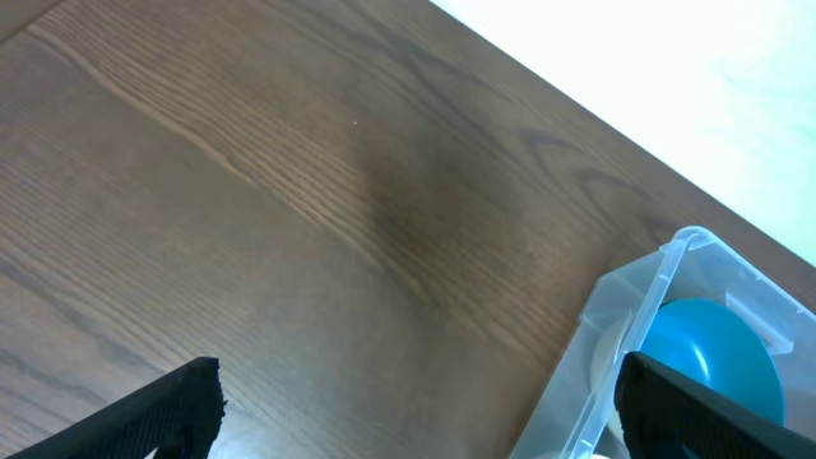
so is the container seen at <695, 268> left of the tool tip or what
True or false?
false

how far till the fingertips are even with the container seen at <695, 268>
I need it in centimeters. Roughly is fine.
28cm

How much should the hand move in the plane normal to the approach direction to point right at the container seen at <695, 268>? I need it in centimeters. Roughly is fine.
right by 28cm / down by 14cm

